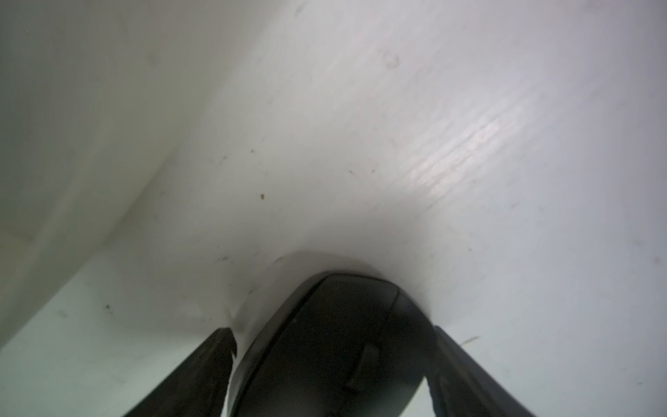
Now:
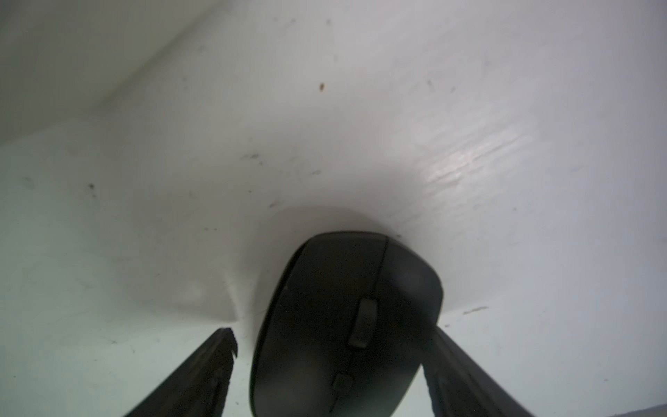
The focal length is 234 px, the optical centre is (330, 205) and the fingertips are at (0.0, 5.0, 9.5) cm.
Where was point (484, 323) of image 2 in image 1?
[480, 350]
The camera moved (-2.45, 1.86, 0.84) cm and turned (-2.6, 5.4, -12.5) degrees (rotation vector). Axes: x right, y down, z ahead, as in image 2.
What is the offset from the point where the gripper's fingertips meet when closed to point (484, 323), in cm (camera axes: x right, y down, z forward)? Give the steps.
Match in image 1: (480, 350)
Lens distortion: small
Corrected for the turn = (480, 350) rotated by (2.6, -5.4, 12.5) degrees = (417, 354)
Shift in x = 417 − 484 = -67 px
Pixels from centre = 417 − 330 = 87 px
Depth = (focal length × move right − pixels from centre × move ahead) ÷ shift = (234 × (-2.45) − 87 × 0.84) ÷ (-67) = (-573.3 − 73.08) ÷ (-67) = -646.38 ÷ (-67) = 9.6 cm
Right of the camera ≈ 6.4 cm
Down from the camera ≈ 4.6 cm
From the fingertips = (right, down, depth) − fingertips = (6.4, 4.6, 9.6) − (0.0, 5.0, 9.5) = (6.4, -0.4, 0.1) cm
Between the fingers? no
